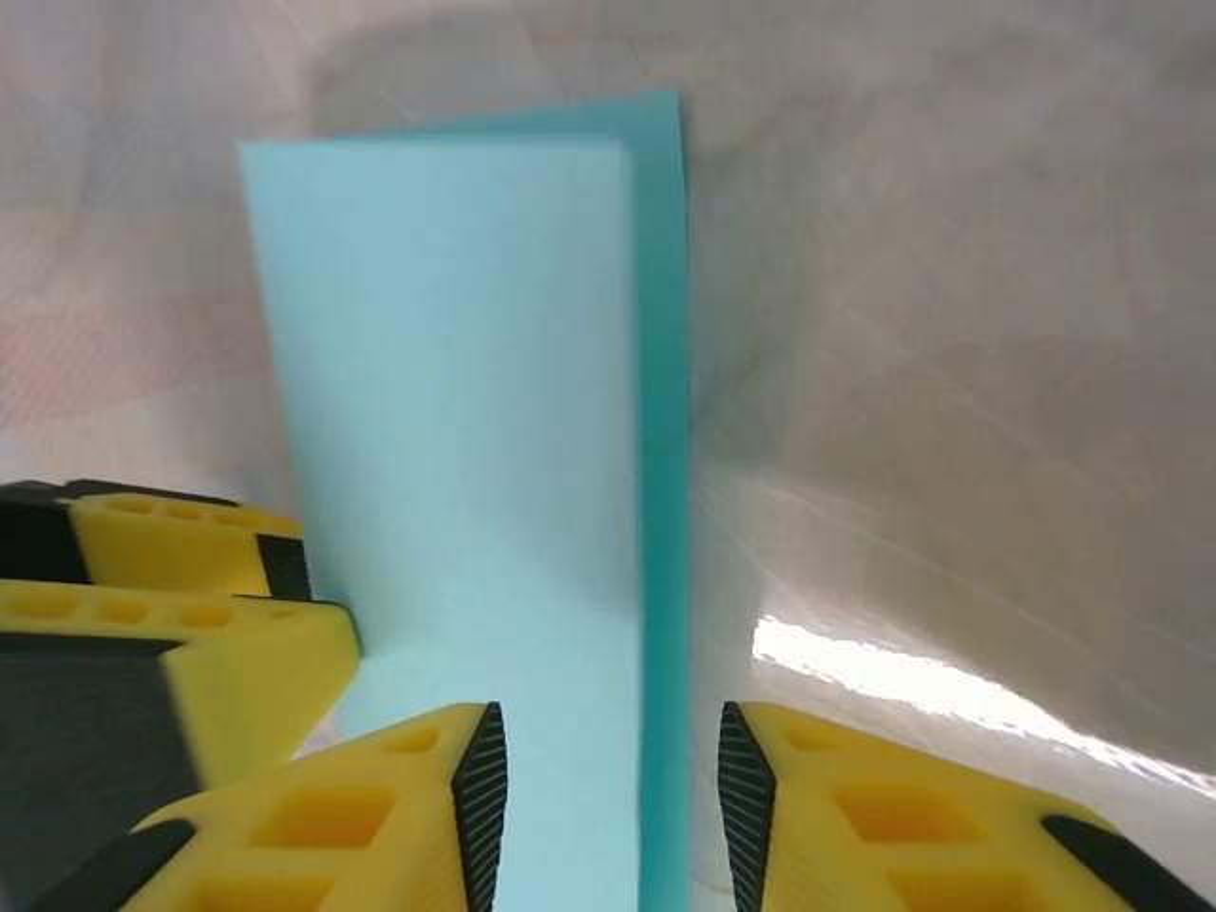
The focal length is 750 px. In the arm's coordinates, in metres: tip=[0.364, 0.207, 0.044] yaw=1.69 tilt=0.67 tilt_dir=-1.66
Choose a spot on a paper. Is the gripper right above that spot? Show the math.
Paper: at (466, 380)
Where the gripper would land: (738, 625)
Offset right in the image ≈ -0.049 m
Offset up in the image ≈ 0.035 m
Image right, in the arm's axes = (cos(yaw), sin(yaw)) = (cos(1.69), sin(1.69)) = (-0.119, 0.993)
Image up, in the arm's axes = (-sin(yaw), cos(yaw)) = (-0.993, -0.119)
Move = offset right × image right + offset up × image up = -0.049 × (-0.119, 0.993) + 0.035 × (-0.993, -0.119) = (-0.029, -0.053) m
Target = tip + move = (0.364, 0.207) + (-0.029, -0.053) = (0.335, 0.154) m
Distance to move = √((-0.029)² + (-0.053)²) = 0.060 m
Lined up (within 0.02 m)? 0.060 ≥ 0.02, so no
